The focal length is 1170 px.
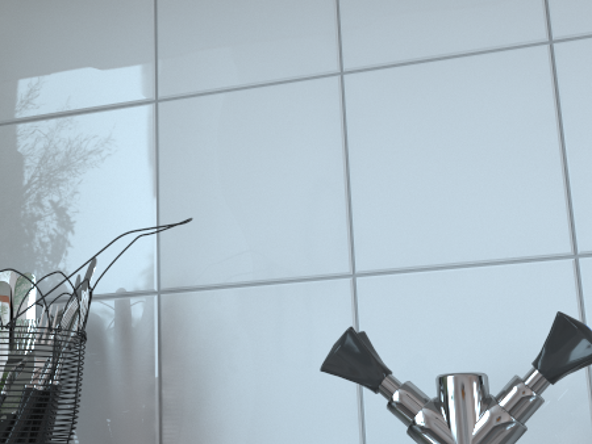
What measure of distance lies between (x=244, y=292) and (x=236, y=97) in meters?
0.18

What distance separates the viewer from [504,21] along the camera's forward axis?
3.37 feet

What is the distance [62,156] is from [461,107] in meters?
0.39

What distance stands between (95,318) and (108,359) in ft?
0.13

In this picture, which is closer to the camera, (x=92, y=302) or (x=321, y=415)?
(x=321, y=415)

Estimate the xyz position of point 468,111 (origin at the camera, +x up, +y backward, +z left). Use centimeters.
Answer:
(10, -102, -15)

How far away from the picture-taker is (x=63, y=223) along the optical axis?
1.13m

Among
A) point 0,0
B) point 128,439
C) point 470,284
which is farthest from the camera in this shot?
point 0,0

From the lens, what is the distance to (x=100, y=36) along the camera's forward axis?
116 cm

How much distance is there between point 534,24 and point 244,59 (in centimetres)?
27

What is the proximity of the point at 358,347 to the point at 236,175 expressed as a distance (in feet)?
0.86

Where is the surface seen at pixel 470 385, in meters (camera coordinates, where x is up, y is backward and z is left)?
(-0.11, -0.85, -0.12)

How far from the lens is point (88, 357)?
109 cm

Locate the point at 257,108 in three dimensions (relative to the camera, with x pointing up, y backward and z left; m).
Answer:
(0.11, -1.09, 0.04)

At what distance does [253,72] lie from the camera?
43.1 inches

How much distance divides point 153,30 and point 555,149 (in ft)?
1.33

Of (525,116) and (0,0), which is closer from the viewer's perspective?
(525,116)

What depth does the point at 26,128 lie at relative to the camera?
3.81 ft

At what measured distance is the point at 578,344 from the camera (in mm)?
835

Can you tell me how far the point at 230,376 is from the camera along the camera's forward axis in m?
1.05

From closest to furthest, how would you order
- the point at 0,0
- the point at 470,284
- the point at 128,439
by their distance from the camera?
1. the point at 470,284
2. the point at 128,439
3. the point at 0,0

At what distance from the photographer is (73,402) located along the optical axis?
103cm
